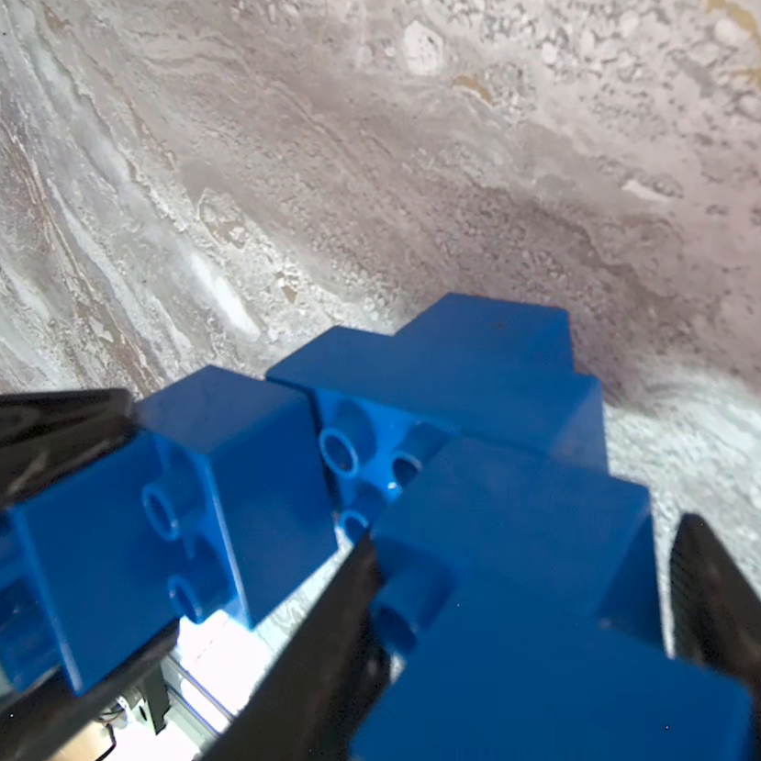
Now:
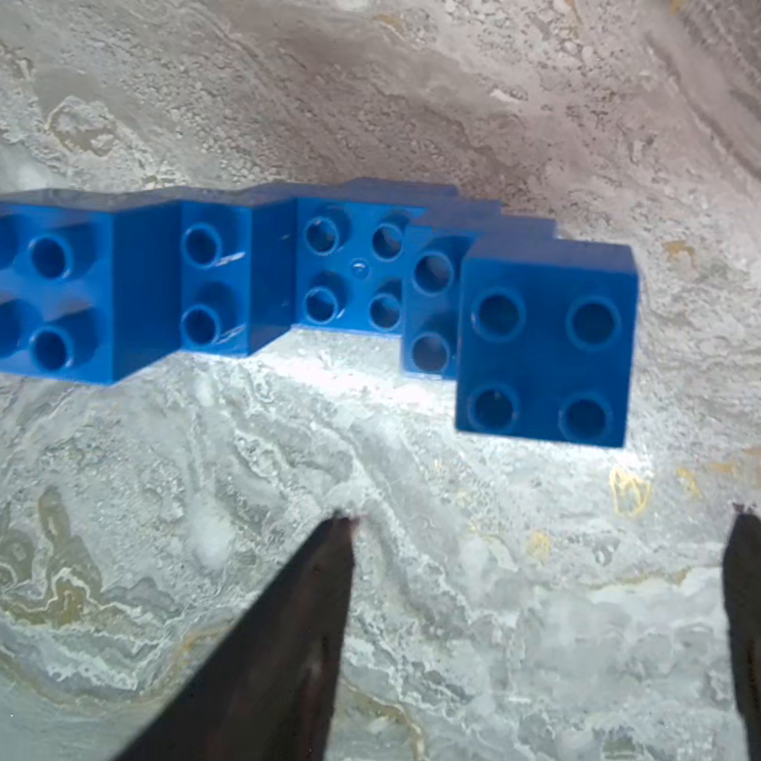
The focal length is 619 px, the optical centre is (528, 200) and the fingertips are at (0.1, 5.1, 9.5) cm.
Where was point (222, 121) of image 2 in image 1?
[324, 217]
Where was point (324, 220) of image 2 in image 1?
[338, 433]
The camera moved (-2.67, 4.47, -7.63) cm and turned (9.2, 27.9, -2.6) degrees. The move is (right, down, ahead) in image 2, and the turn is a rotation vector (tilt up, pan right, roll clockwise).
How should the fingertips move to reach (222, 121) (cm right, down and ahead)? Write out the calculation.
Match in image 1: (324, 217)
Lens distortion: small
With the camera's turn undone = (324, 217) rotated by (-9.2, -27.9, 2.6) degrees = (-131, 324)
Disparity in x = -131 - 222 = -353 px
Pixels from centre = -131 - 528 = -659 px
Depth = (focal length * move right - pixels from centre * move ahead) / disparity = (619 * (-2.67) - (-659) * (-7.63)) / (-353) = (-1652.73 - 5028.17) / (-353) = -6680.9 / (-353) = 18.9 cm
Right of the camera ~ -9.4 cm
Down from the camera ~ -2.2 cm
Offset = (right, down, depth) - fingertips = (-9.4, -2.2, 18.9) - (0.1, 5.1, 9.5) = (-9.5, -7.3, 9.4) cm
Between the fingers? no
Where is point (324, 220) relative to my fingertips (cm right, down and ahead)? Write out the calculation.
Match in image 1: (338, 433)
Lens distortion: small
With the camera's turn undone = (338, 433) rotated by (-9.2, -27.9, 2.6) degrees = (-160, 653)
Disparity in x = -160 - 324 = -484 px
Pixels from centre = -160 - 528 = -688 px
Depth = (focal length * move right - pixels from centre * move ahead) / disparity = (619 * (-2.67) - (-688) * (-7.63)) / (-484) = (-1652.73 - 5249.44) / (-484) = -6902.17 / (-484) = 14.3 cm
Right of the camera = (x - centre x) * depth / focal length = (324 - 528) * 14.3 / 619 = -4.7 cm
Down from the camera = (y - centre y) * depth / focal length = (220 - 200) * 14.3 / 619 = 0.5 cm
Offset = (right, down, depth) - fingertips = (-4.7, 0.5, 14.3) - (0.1, 5.1, 9.5) = (-4.8, -4.6, 4.8) cm
Between the fingers? no
